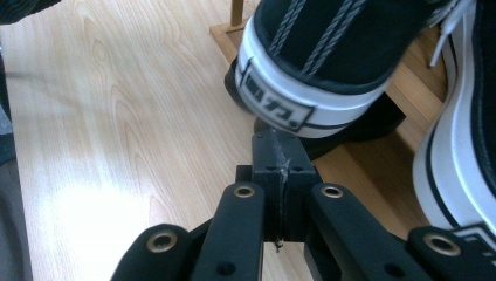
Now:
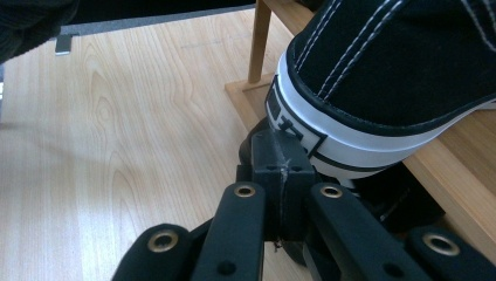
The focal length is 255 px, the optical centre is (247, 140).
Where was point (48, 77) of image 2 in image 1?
[41, 23]
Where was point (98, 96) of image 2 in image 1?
[93, 40]
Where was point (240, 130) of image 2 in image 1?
[225, 66]
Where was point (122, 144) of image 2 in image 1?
[120, 80]
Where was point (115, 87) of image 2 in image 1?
[107, 31]
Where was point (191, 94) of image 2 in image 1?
[179, 36]
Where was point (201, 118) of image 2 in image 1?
[190, 57]
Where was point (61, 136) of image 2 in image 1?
[64, 74]
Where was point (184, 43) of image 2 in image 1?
out of view
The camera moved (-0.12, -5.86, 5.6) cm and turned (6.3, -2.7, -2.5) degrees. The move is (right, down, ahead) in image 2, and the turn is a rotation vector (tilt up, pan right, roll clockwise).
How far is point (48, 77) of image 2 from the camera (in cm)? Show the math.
In image 1: (41, 23)
Lens distortion: small
Without the rotation = (41, 23) rotated by (-6.3, 2.7, 2.5) degrees = (73, 51)
Parallax in y = 51 - 77 = -26 px
Pixels from centre = 51 - 140 = -89 px
Depth = (focal length * move down - pixels from centre * move ahead) / parallax = (255 * (-5.86) - (-89) * 5.6) / (-26) = (-1494.3 - (-498.4)) / (-26) = -995.9 / (-26) = 38.3 cm
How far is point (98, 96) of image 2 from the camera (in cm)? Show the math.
In image 1: (93, 40)
Lens distortion: small
Without the rotation = (93, 40) rotated by (-6.3, 2.7, 2.5) degrees = (118, 67)
Parallax in y = 67 - 96 = -29 px
Pixels from centre = 67 - 140 = -73 px
Depth = (focal length * move down - pixels from centre * move ahead) / parallax = (255 * (-5.86) - (-73) * 5.6) / (-29) = (-1494.3 - (-408.8)) / (-29) = -1085.5 / (-29) = 37.4 cm
